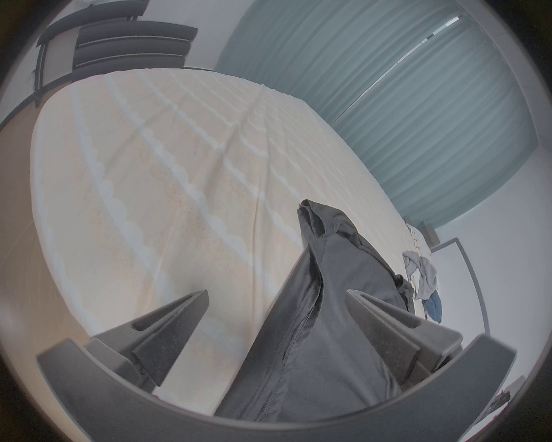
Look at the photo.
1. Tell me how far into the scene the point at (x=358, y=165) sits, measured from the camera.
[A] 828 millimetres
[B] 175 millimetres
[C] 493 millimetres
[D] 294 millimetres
[A] 828 millimetres
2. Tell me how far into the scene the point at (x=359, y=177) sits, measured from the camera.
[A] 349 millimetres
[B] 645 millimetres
[B] 645 millimetres
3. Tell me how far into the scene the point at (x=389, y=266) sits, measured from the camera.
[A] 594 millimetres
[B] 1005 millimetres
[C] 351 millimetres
[C] 351 millimetres
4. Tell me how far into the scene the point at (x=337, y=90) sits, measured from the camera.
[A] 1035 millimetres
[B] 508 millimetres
[A] 1035 millimetres
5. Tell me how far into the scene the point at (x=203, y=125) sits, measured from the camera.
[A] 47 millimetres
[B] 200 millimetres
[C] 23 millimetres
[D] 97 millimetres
[B] 200 millimetres
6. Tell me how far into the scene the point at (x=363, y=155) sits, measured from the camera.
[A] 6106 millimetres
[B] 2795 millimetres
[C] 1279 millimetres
[C] 1279 millimetres
